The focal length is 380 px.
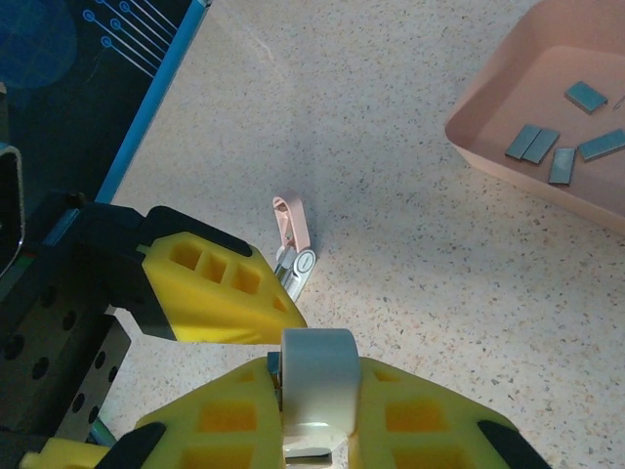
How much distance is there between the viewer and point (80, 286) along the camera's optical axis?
0.13 m

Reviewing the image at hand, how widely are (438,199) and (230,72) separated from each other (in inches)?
15.85

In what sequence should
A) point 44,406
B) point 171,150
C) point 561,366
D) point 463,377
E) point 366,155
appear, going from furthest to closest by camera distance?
point 171,150
point 366,155
point 463,377
point 561,366
point 44,406

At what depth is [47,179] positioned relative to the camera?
643 mm

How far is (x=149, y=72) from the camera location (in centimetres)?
73.3

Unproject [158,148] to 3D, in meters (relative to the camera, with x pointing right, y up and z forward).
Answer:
(-0.249, 0.145, 0.611)

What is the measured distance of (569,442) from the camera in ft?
0.71

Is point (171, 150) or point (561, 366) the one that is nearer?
point (561, 366)

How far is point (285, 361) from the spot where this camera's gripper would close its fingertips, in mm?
22

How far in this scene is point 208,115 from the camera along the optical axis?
0.56 m

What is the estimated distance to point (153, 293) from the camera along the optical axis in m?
0.14

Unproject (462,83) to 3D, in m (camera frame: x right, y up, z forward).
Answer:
(0.132, 0.138, 0.339)

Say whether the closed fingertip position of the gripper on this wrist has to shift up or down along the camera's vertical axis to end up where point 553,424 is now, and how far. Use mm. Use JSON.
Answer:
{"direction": "down", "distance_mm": 76}

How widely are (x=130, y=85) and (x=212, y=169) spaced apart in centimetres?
35.2

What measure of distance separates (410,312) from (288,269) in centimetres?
11.6

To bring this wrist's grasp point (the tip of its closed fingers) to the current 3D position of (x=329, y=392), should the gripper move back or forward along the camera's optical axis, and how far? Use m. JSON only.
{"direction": "back", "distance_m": 0.020}

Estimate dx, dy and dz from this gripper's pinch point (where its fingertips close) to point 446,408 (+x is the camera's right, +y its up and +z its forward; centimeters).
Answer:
(2.2, 0.5, -2.7)

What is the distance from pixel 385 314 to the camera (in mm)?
306

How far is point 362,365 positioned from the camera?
84mm

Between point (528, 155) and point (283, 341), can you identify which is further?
point (528, 155)

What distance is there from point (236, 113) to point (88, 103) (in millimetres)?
331

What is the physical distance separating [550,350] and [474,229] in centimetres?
9.7

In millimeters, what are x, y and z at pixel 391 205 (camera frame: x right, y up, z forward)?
(68, 29, 337)

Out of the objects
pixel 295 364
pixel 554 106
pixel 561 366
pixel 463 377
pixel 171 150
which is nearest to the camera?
pixel 295 364

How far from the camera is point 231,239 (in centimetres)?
14.6

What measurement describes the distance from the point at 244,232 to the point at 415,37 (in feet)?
0.89
